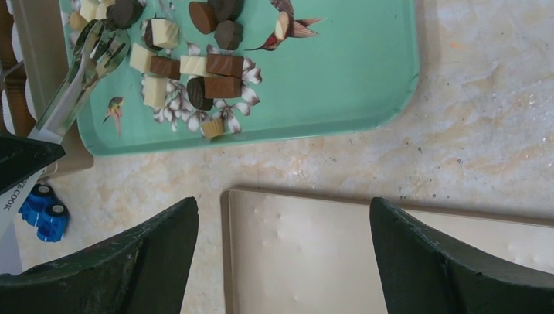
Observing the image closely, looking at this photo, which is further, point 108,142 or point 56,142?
point 108,142

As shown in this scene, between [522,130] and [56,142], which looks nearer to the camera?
[522,130]

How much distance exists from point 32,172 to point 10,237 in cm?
52.7

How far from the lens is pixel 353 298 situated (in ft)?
0.984

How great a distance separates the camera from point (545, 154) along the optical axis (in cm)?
21.3

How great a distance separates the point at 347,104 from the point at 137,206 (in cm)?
32.3

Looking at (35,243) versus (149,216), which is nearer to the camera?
(149,216)

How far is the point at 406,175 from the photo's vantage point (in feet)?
0.864

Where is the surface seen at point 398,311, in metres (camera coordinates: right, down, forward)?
(0.041, 0.051, 0.109)

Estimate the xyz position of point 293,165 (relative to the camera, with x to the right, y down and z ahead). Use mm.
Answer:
(16, 8, 318)

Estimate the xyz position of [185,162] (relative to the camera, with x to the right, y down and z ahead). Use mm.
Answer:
(-106, 7, 396)

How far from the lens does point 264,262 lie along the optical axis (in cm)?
35.0

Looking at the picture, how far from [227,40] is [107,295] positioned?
27.8cm

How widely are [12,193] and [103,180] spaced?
0.545 feet

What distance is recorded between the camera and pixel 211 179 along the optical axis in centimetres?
37.7

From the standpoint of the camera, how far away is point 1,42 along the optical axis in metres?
0.513

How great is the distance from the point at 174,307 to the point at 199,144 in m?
0.261

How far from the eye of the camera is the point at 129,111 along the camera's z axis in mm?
433

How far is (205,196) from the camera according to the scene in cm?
38.5

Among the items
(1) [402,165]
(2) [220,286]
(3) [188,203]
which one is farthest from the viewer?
(2) [220,286]

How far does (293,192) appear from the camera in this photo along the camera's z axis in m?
0.322

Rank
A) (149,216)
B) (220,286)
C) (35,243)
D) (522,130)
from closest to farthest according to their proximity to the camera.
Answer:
(522,130) < (220,286) < (149,216) < (35,243)

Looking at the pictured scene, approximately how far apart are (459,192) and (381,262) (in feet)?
0.493
